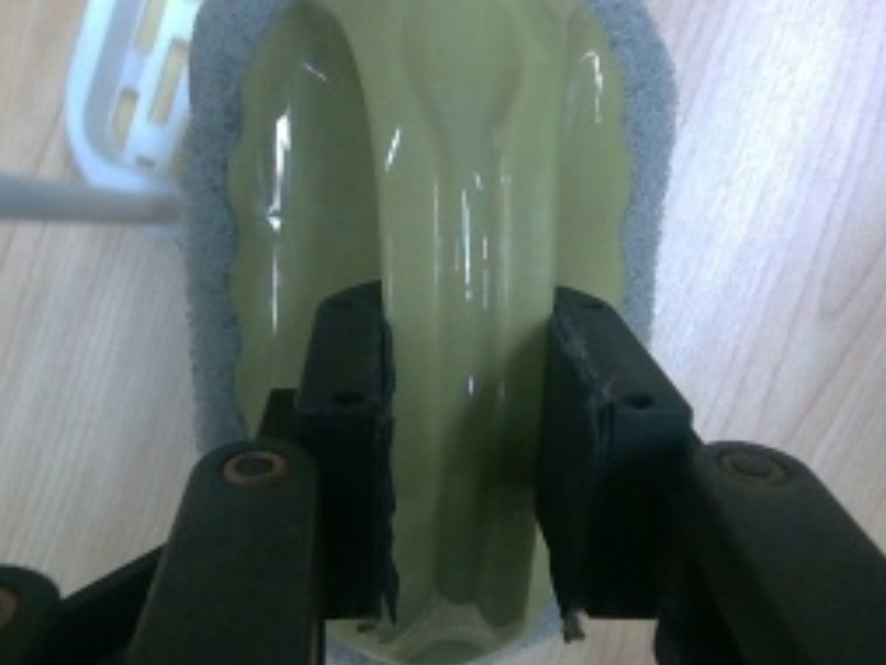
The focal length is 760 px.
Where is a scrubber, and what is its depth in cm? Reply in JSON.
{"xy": [432, 131], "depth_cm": 8.6}
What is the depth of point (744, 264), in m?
0.201
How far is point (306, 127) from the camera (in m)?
0.098
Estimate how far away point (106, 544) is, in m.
0.230
